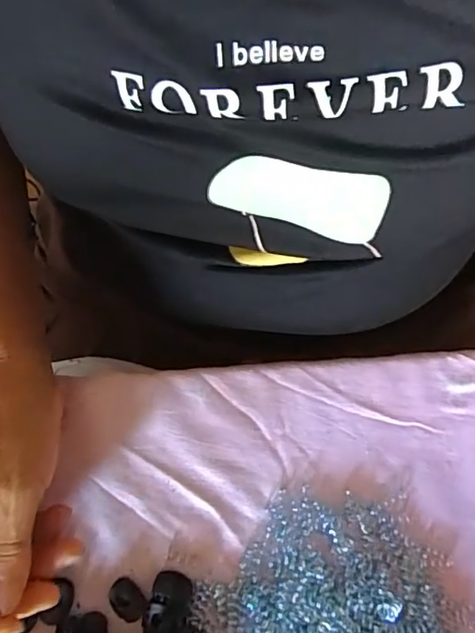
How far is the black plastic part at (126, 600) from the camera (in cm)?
28.7
